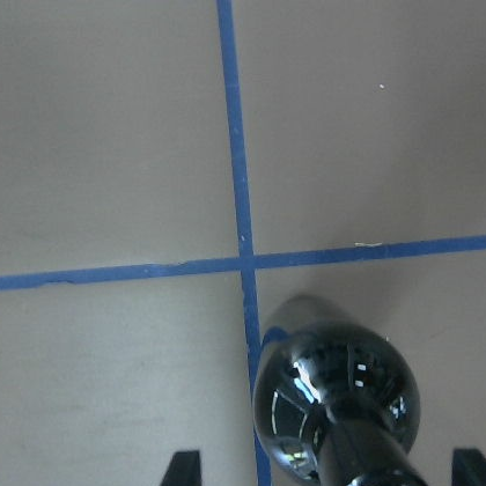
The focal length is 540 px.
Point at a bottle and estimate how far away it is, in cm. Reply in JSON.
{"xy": [334, 388], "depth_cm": 21.3}
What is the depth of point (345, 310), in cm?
37.8
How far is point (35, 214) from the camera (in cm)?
36.9
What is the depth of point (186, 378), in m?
0.38
